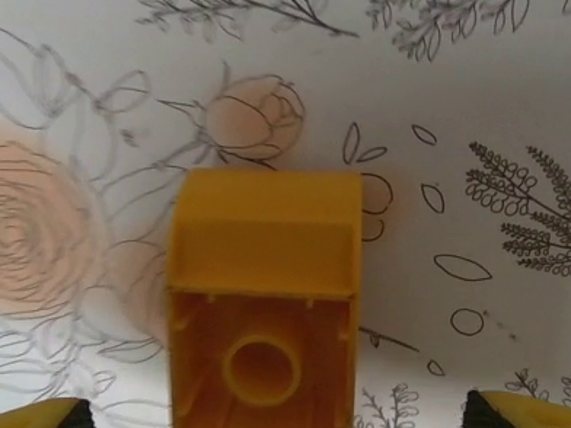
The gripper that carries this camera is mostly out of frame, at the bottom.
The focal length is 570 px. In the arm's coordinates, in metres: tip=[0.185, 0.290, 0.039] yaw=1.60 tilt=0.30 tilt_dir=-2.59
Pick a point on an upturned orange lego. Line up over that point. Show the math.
Upturned orange lego: at (265, 337)
Where the gripper would land: (283, 404)
Gap right in the picture ≈ -0.003 m
Gap up in the picture ≈ 0.013 m
Picture right, in the arm's axes = (cos(yaw), sin(yaw)) = (cos(1.60), sin(1.60)) = (-0.029, 1.000)
Picture up, in the arm's axes = (-sin(yaw), cos(yaw)) = (-1.000, -0.029)
Move = gap right × picture right + gap up × picture up = -0.003 × (-0.029, 1.000) + 0.013 × (-1.000, -0.029) = (-0.013, -0.003) m
Target = tip + move = (0.185, 0.290) + (-0.013, -0.003) = (0.172, 0.287) m
Length of the move = √((-0.013)² + (-0.003)²) = 0.013 m
Lined up before moving (within 0.02 m)? 0.013 < 0.02, so yes
